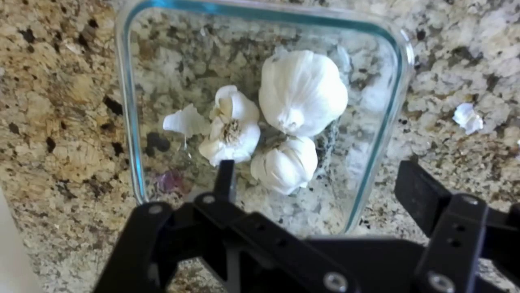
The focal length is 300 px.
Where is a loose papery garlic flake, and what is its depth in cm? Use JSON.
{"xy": [186, 121], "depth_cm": 25.0}
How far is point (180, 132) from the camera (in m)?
0.25
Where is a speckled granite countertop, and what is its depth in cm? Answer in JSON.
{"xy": [60, 163], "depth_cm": 29.6}
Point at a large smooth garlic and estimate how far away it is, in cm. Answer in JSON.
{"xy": [303, 96], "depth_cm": 19.0}
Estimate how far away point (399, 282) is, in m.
0.08
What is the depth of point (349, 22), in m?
0.20
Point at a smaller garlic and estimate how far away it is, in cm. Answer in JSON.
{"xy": [286, 165], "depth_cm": 21.6}
